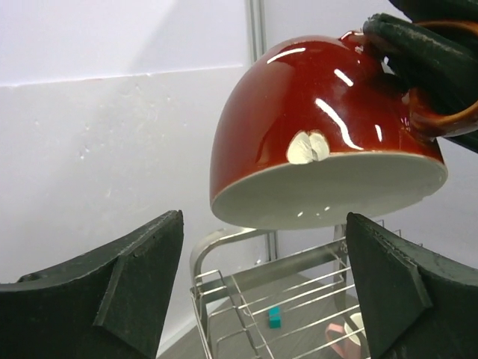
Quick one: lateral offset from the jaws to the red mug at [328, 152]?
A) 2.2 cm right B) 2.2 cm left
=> A
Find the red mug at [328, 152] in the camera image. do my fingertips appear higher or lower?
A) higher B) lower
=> B
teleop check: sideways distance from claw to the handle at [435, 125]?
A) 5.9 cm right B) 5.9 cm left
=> A
